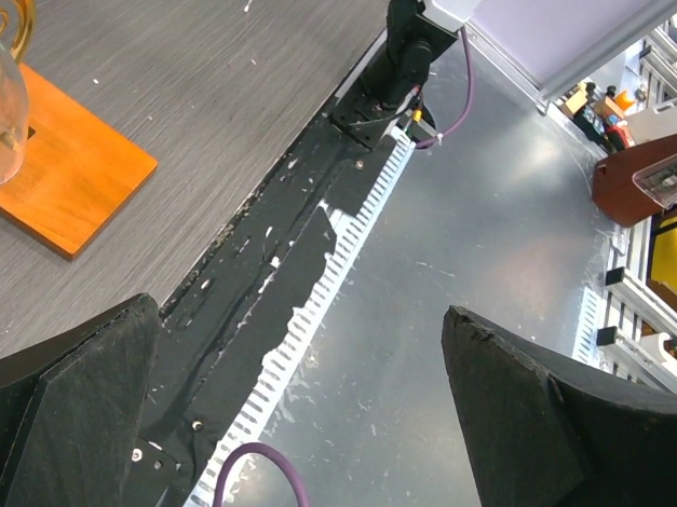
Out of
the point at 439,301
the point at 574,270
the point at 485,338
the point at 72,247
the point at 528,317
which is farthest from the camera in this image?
the point at 574,270

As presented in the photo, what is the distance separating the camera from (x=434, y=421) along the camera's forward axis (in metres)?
0.504

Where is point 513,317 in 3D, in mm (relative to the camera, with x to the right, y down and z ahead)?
(226, 83, 617)

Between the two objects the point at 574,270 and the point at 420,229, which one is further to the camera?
the point at 574,270

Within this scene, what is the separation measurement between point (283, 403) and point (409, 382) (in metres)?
0.148

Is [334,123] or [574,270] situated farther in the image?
[574,270]

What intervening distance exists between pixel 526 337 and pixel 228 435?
40.6cm

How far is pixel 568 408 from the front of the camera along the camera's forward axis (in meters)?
0.077

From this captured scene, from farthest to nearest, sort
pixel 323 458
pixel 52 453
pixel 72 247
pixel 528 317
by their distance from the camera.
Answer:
pixel 528 317, pixel 323 458, pixel 72 247, pixel 52 453

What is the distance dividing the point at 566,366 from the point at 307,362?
0.382 meters

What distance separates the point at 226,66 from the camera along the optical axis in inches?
21.12

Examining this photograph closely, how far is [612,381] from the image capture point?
85 mm

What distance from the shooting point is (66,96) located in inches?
16.21

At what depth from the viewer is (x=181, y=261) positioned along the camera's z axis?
17.05 inches

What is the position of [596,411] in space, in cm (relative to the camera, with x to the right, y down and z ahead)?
(3.7, 2.3, 6.9)

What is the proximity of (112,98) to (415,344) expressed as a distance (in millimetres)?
411

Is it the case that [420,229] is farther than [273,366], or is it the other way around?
[420,229]

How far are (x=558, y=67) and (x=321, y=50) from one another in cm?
45.5

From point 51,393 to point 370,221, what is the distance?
48.9 cm

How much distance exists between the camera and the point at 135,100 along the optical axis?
0.466 meters

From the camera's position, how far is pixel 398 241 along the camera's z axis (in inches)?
22.40

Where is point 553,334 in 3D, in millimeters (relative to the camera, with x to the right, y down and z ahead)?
(290, 110, 644)

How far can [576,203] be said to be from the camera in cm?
78.2
